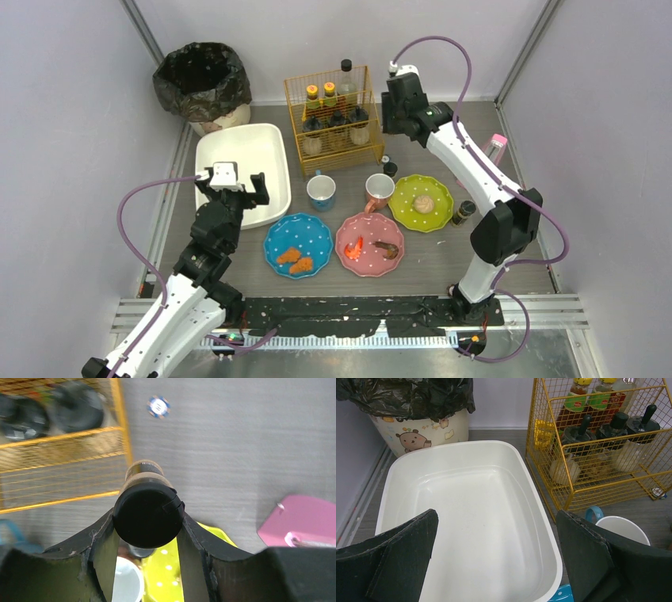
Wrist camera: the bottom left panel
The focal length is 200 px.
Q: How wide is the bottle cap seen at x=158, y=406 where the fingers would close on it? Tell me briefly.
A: About 41 mm.
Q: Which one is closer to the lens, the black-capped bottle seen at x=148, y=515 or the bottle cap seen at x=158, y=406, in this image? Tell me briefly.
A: The black-capped bottle is nearer the lens.
